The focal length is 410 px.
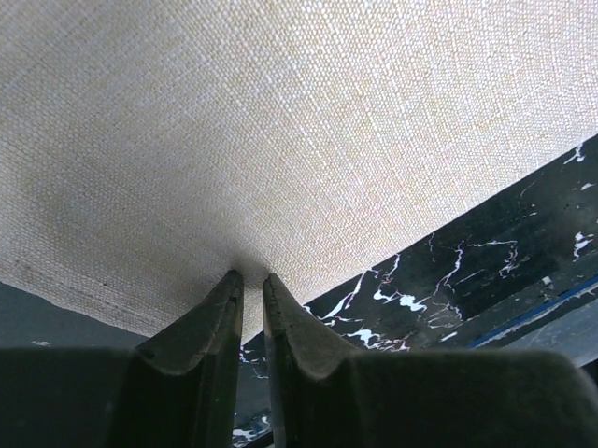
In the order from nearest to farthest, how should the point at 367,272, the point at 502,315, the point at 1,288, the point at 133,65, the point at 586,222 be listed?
1. the point at 133,65
2. the point at 1,288
3. the point at 367,272
4. the point at 586,222
5. the point at 502,315

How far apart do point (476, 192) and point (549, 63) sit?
0.048 m

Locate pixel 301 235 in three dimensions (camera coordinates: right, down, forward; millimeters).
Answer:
(0, 4, 136)

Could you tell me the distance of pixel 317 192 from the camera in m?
0.123

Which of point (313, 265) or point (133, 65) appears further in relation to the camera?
point (313, 265)

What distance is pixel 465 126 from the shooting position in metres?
0.125

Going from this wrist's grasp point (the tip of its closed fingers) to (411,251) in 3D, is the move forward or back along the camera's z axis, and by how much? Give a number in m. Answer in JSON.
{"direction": "forward", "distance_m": 0.037}

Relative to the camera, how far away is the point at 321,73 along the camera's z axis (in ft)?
0.313

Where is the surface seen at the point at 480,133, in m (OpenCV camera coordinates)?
(0.055, -0.028, 0.129)

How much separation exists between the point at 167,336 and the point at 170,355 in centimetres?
1.3

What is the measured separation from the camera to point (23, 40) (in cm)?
6.8

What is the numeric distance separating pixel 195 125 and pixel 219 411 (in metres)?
0.063

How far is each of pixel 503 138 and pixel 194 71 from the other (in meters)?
0.101

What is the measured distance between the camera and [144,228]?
0.359 ft

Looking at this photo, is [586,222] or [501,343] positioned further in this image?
[501,343]

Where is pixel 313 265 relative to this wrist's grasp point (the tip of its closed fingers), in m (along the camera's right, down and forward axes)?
(0.023, -0.004, 0.003)

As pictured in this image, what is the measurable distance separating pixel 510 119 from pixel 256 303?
0.107 metres

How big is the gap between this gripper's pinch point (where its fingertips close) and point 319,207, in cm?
3.9

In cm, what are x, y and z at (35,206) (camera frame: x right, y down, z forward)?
(-6.4, -0.4, 9.2)

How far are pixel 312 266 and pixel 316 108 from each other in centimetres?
6.7

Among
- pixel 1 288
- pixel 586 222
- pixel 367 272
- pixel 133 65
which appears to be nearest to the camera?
pixel 133 65

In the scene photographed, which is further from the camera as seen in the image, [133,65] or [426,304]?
[426,304]

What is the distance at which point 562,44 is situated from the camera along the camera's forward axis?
115mm

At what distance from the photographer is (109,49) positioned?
75 millimetres

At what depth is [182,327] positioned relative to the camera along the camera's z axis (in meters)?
0.087

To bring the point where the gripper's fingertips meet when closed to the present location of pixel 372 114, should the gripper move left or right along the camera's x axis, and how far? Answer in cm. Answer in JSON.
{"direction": "right", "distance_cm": 3.7}

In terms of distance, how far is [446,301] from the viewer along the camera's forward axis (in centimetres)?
24.8
